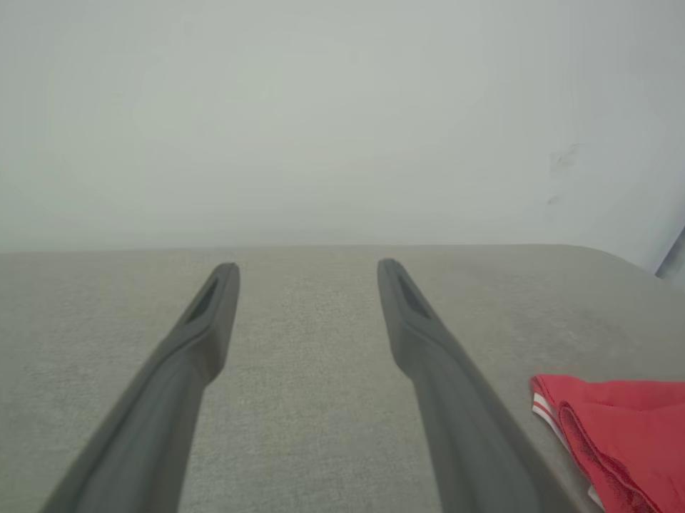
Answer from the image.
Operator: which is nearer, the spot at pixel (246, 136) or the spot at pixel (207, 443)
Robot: Should be the spot at pixel (207, 443).
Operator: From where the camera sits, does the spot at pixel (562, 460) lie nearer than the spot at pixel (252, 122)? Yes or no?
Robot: Yes.
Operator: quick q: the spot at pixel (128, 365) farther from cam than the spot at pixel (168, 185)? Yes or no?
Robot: No.
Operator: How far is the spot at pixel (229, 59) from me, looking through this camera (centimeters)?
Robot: Around 48.6 cm.
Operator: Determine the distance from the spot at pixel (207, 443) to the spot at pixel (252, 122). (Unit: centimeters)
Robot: ~46.3 cm
